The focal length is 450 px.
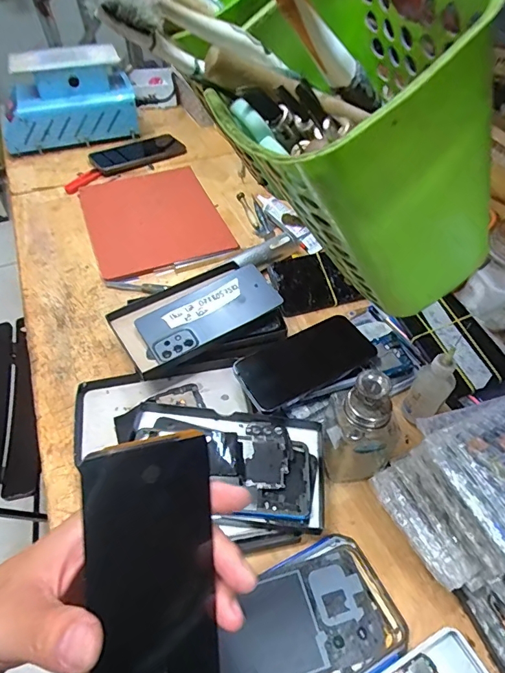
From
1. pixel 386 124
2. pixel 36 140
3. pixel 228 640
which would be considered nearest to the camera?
pixel 386 124

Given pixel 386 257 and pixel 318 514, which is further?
pixel 318 514

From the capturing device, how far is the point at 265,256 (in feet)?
1.947

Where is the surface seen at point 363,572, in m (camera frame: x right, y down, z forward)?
(0.091, 0.193, 0.363)

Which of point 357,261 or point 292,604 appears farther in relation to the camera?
point 292,604

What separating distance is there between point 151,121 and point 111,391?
60.4 centimetres

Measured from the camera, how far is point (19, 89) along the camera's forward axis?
68.4 centimetres

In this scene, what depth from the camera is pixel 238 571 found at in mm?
225

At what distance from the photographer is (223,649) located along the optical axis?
312mm

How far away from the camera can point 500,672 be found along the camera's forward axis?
327 mm

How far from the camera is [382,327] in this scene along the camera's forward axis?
507mm

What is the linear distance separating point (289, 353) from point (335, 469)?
0.431 ft

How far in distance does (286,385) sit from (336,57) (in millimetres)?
321

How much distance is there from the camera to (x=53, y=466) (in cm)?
42.1

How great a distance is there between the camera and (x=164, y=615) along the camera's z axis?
0.751ft

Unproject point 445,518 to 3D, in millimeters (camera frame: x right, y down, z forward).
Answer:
(145, 137, 335)

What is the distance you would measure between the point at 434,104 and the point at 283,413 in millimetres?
342

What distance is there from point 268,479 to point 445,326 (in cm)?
25.3

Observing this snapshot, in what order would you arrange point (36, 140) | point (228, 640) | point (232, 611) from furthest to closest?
point (36, 140) > point (228, 640) > point (232, 611)

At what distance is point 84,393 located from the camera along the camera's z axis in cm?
46.7

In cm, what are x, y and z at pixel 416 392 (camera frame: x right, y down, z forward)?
(15.8, 5.4, 42.9)

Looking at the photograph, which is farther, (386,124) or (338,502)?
(338,502)

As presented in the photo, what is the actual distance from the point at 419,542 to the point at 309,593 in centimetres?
9.4
